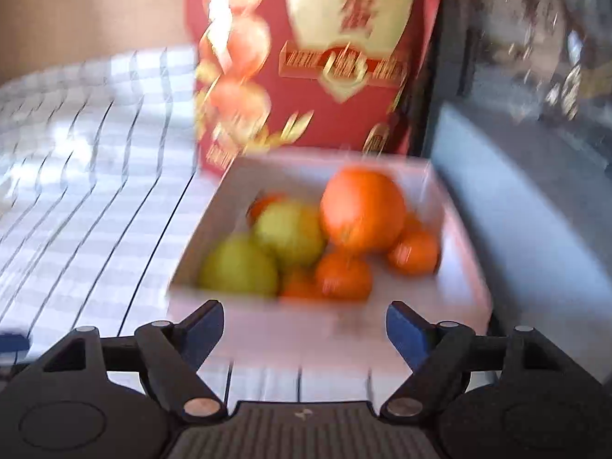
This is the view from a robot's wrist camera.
Question: If a pointer landed on the small orange at [341, 275] when it was meant for the yellow-green fruit at [236, 267], which direction would correct it, left or right?
Options: right | left
Answer: left

Question: Should a gripper that must stay clear of the yellow-green fruit at [236, 267] avoid moving right from the small orange at [341, 275], as seen by the camera?
Options: yes | no
Answer: no

